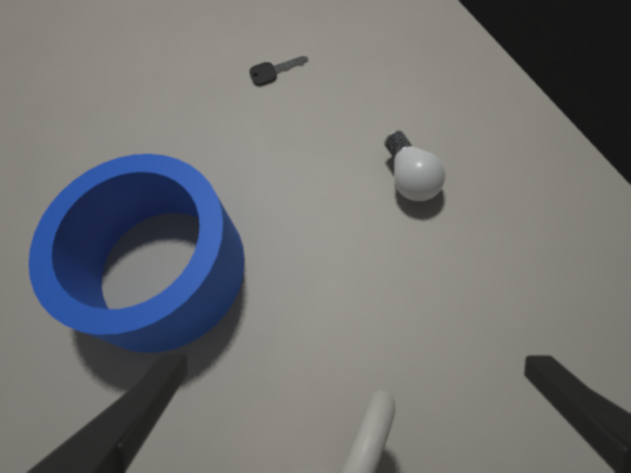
[request] Which one is closer up, the key @ column 271, row 71 or the bulb @ column 414, row 168?
[reply] the bulb
[request] What's the distance to the point at column 260, row 449 from the camera position (metres)? A rough figure will do.
[reply] about 0.22 m
[request] Determine the additional camera distance of the point at column 256, row 131 over the point at column 390, row 306. I need it in metres. A rough figure will do.
[reply] about 0.06 m
[request] From where the camera stands, is the point at column 8, row 40 or the point at column 591, row 131 closer?
[reply] the point at column 8, row 40
[request] What depth would a depth sensor at the camera report for the point at column 621, row 171 (metres)? A rough figure will do.
[reply] about 0.56 m
[request] Where along the depth axis is the point at column 315, row 236, counting from the camera (metres)? A rough figure will do.
[reply] about 0.27 m
